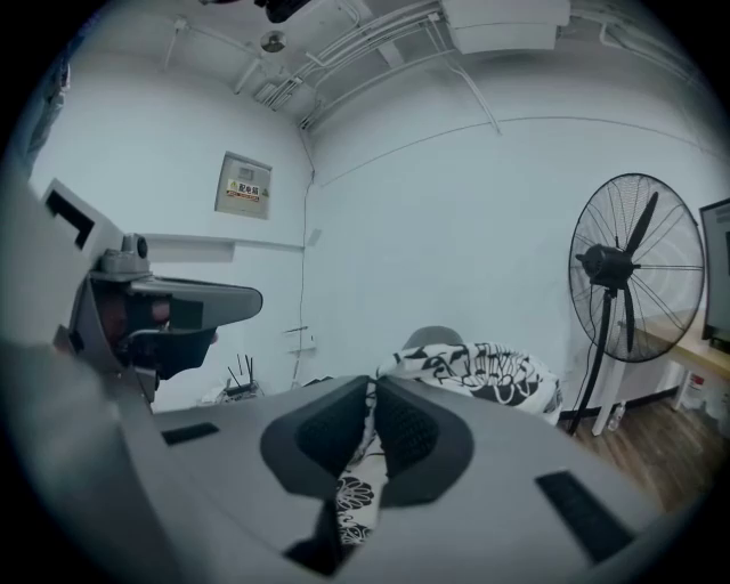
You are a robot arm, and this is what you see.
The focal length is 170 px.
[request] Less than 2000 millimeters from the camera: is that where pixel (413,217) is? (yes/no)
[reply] yes
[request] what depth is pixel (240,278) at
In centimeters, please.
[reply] ~123.1 centimeters
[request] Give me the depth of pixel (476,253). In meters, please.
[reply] ~1.012 meters
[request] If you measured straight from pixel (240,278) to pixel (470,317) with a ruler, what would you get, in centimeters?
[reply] ~177.9 centimeters
